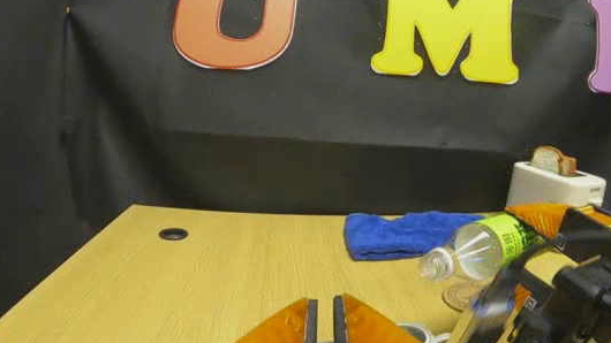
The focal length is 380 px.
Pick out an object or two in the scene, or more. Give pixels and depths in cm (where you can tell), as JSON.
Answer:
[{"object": "wooden table", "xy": [137, 304], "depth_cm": 39.6}, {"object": "white box", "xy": [556, 182], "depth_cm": 57.4}, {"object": "folded blue cloth", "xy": [395, 233], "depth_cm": 62.4}, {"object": "bottle", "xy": [477, 251]}]

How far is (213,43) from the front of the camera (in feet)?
2.405

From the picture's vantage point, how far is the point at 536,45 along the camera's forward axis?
27.12 inches

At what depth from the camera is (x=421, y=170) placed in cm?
75.5

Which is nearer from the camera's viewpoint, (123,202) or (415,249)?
(415,249)

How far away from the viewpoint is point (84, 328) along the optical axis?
321 millimetres

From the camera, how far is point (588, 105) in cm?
69.9

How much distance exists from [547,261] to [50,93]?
1089 mm

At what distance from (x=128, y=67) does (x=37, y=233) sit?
1.556ft

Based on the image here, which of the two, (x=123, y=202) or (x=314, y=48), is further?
(x=123, y=202)

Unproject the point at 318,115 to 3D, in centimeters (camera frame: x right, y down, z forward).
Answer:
(2.7, -13.0, 74.7)

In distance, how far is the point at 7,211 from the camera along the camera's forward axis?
580 mm

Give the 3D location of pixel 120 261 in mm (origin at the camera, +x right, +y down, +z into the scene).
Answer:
(-282, 160, 498)

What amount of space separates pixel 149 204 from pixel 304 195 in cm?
36.7

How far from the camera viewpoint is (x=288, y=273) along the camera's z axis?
528 mm

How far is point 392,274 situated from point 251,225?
0.306 metres

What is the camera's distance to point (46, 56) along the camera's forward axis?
0.643m

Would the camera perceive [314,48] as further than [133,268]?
Yes
